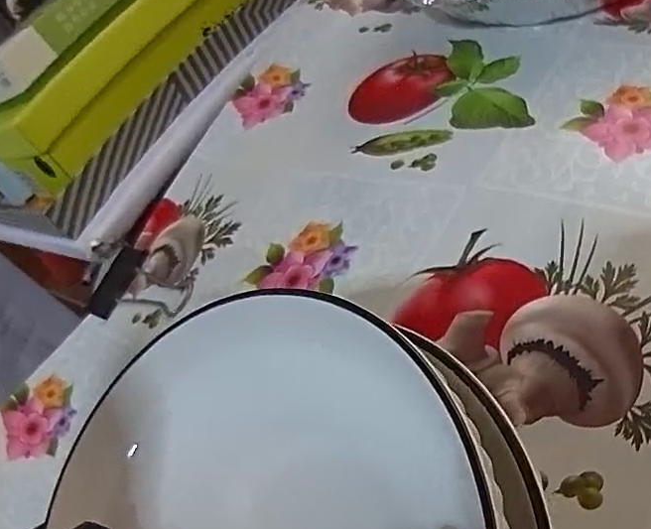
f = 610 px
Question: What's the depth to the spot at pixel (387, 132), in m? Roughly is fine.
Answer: 0.33

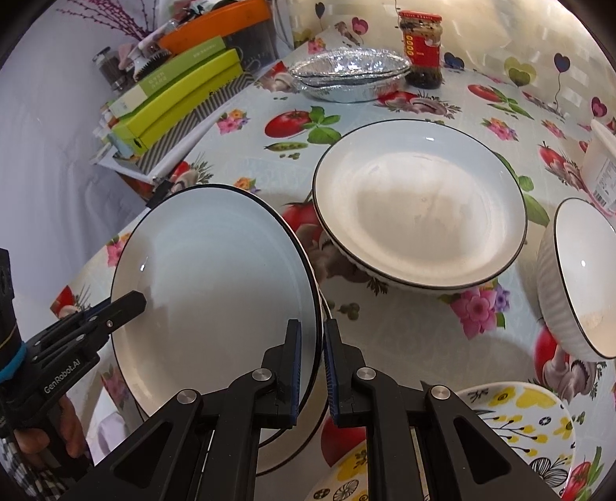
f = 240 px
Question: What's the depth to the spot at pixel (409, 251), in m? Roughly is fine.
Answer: 0.17

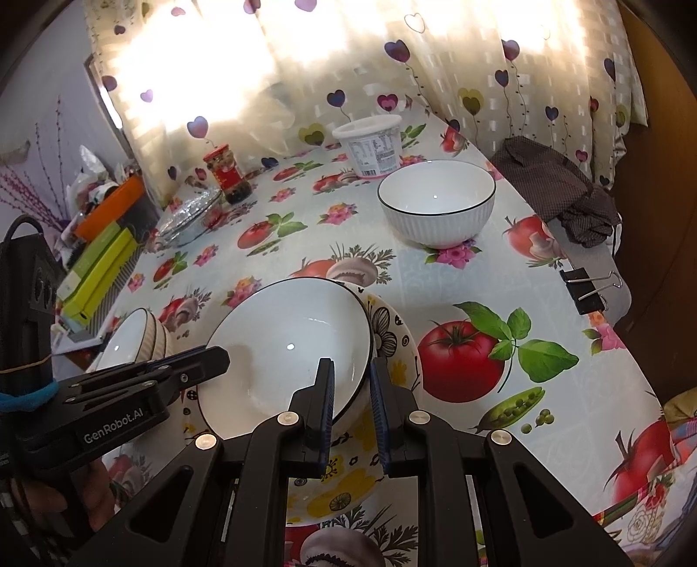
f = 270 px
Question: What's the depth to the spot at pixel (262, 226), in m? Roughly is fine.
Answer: 0.42

